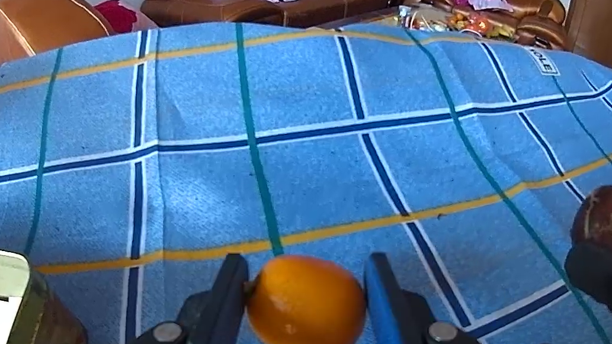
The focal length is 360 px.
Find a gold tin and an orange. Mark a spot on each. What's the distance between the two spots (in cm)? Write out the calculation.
Gold tin: at (44, 324), depth ~ 10.2 cm
Orange: at (307, 303), depth ~ 10.0 cm
Offset in the image plane ~ 10.2 cm
Depth offset = 10.2 - 10.0 = 0.2 cm
Straight-line distance = sqrt(offset in the image plane**2 + depth offset**2) = sqrt(10.2**2 + 0.2**2) = 10.2 cm
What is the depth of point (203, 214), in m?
0.196
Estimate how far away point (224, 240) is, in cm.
18.6
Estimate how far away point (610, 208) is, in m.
0.094
